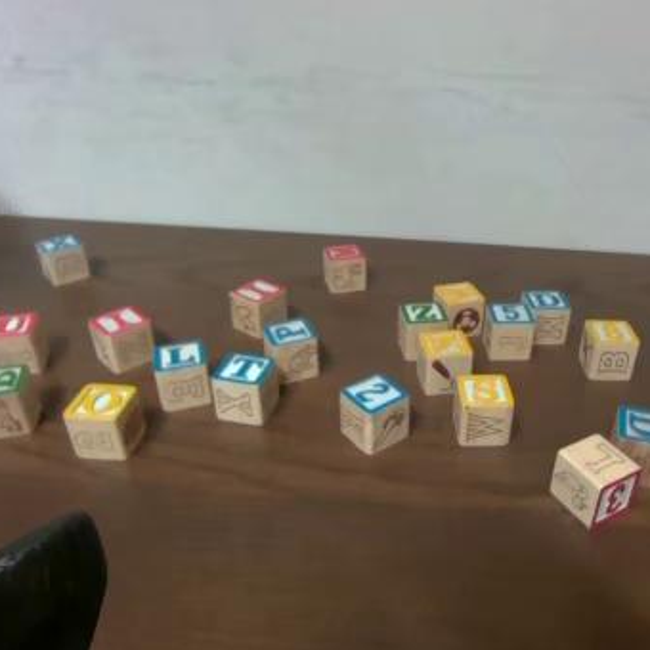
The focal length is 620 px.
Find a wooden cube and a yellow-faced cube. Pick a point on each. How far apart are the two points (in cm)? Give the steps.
Wooden cube: at (593, 486), depth: about 30.0 cm
Yellow-faced cube: at (610, 337), depth: about 40.7 cm
Difference in the image plane: about 8.5 cm
Depth difference = 40.7 - 30.0 = 10.7 cm
Distance = sqrt(difference in the image plane^2 + depth difference^2) = sqrt(8.5^2 + 10.7^2) = 13.7 cm
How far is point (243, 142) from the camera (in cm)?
58.1
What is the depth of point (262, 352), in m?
0.439
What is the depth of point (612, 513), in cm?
31.6
